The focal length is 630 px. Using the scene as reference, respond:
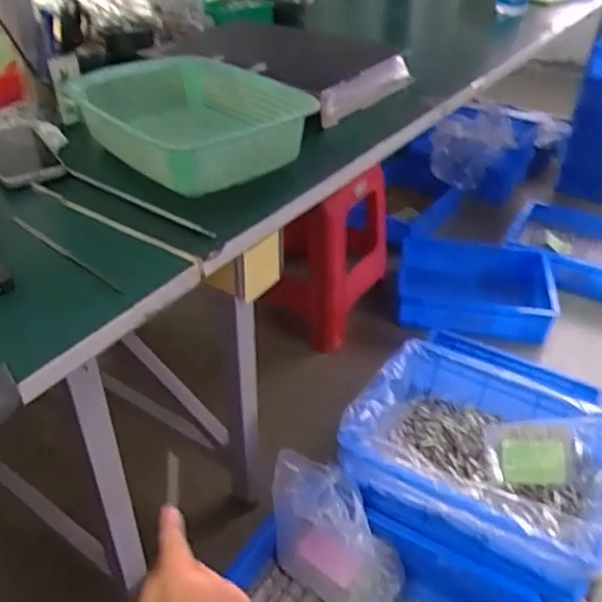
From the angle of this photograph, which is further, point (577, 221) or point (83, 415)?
point (577, 221)

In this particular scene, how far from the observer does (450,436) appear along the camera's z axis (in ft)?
3.55

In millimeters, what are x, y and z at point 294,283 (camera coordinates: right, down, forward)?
(-16, -41, 1497)

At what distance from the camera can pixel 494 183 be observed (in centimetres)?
192.8

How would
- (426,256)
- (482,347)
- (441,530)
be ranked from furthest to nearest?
(426,256)
(482,347)
(441,530)

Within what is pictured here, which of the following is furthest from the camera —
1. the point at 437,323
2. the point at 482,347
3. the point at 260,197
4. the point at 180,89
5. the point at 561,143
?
the point at 561,143

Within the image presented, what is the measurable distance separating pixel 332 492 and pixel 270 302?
0.74m

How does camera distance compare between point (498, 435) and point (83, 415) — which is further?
point (498, 435)

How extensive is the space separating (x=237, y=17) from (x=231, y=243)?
577 mm

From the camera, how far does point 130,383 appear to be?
1179 millimetres

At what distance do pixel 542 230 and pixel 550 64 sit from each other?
1056 mm

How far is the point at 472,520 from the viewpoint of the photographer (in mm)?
883

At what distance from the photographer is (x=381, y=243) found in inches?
59.83

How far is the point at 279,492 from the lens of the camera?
35.06 inches

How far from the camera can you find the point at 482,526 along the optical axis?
874mm

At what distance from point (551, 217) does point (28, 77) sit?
1543 millimetres

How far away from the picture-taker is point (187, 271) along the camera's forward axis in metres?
0.58

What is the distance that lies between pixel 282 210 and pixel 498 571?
62.2 cm

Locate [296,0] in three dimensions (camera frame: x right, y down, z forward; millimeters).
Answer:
(-8, -522, 1088)

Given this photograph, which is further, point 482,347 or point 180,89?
point 482,347

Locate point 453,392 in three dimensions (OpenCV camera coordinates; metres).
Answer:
(0.276, 0.165, 1.135)

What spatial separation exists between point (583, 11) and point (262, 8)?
780 mm

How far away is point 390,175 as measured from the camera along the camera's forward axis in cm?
185.3
